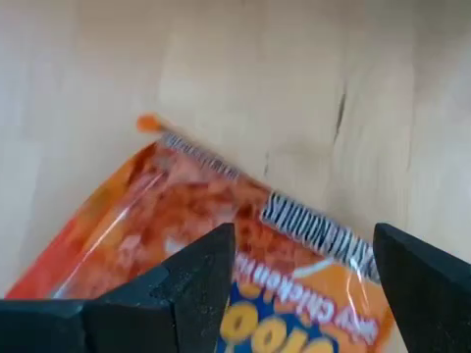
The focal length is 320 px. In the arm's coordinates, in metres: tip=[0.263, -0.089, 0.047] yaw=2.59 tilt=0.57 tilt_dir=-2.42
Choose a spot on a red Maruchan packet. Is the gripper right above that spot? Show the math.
Red Maruchan packet: at (306, 298)
Where the gripper would land: (287, 236)
Gap right in the image ≈ 0.008 m
Gap up in the image ≈ -0.024 m
Image right, in the arm's axes = (cos(yaw), sin(yaw)) = (cos(2.59), sin(2.59)) = (-0.852, 0.524)
Image up, in the arm's axes = (-sin(yaw), cos(yaw)) = (-0.524, -0.852)
Move = gap right × image right + gap up × image up = 0.008 × (-0.852, 0.524) + (-0.024) × (-0.524, -0.852) = (0.006, 0.025) m
Target = tip + move = (0.263, -0.089) + (0.006, 0.025) = (0.269, -0.064) m
Distance to move = √(0.006² + 0.025²) = 0.026 m
Lined up (within 0.02 m)? 0.026 ≥ 0.02, so no
